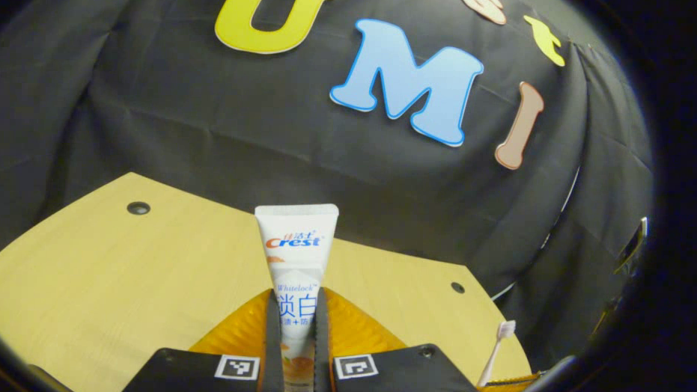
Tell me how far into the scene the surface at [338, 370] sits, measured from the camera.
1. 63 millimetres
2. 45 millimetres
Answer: 1
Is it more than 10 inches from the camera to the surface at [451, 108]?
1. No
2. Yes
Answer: 2
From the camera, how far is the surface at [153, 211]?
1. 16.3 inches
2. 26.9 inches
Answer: 1
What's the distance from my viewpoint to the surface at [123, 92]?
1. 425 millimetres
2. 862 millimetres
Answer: 1
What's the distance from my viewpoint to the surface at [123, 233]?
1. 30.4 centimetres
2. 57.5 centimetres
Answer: 1
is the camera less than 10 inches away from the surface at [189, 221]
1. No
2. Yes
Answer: 1
